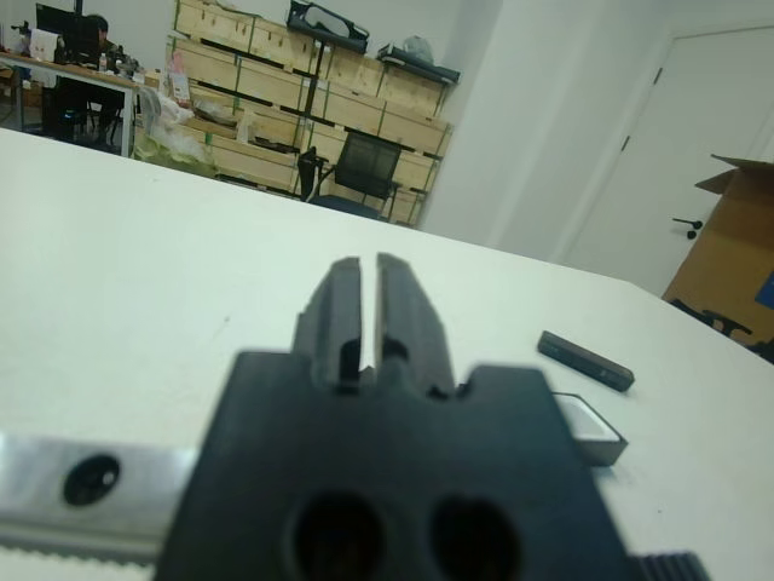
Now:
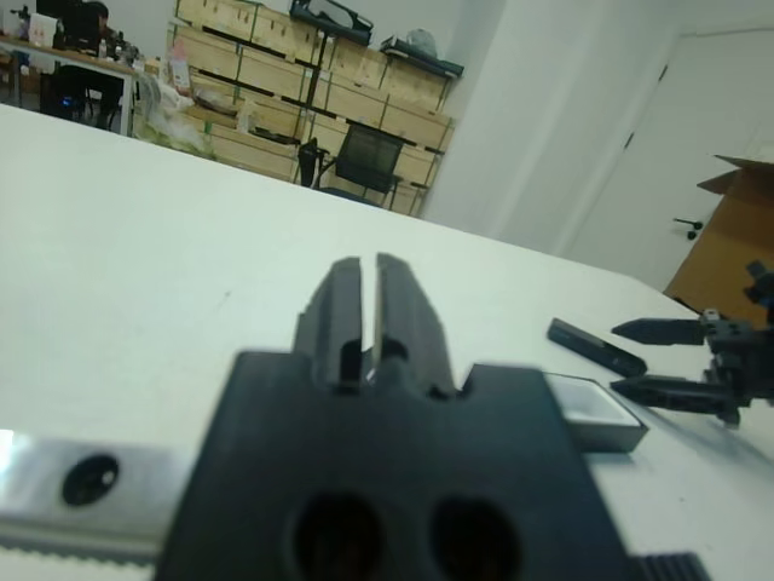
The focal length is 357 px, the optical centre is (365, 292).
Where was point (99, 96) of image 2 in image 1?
[100, 108]
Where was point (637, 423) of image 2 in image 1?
[617, 437]
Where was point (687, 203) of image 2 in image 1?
[685, 204]
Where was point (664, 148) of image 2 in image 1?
[661, 149]
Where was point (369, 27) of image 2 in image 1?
[365, 36]
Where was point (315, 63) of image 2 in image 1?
[312, 72]
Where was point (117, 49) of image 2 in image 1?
[118, 62]
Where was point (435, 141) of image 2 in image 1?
[433, 146]
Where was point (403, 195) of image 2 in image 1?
[402, 200]
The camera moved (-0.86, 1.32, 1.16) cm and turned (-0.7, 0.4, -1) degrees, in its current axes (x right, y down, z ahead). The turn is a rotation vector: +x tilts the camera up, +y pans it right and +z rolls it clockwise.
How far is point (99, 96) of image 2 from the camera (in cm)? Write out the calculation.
Match in image 1: (100, 108)
Lens distortion: small
Without the rotation = (100, 108) rotated by (0.7, -0.4, 1) degrees = (98, 97)
Shift in x = 98 - 99 = -1 px, too small to triangulate
Depth by eye ≈ 331.1 cm
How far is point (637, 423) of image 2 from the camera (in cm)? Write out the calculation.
Match in image 1: (617, 437)
Lens distortion: small
Without the rotation = (617, 437) rotated by (0.7, -0.4, 1) degrees = (610, 436)
Shift in x = 610 - 637 = -27 px
Pixels from centre = 610 - 365 = 245 px
Depth = (focal length * move right - pixels from centre * move ahead) / shift = (357 * (-0.86) - 245 * 1.16) / (-27) = (-307.02 - 284.2) / (-27) = -591.22 / (-27) = 21.9 cm
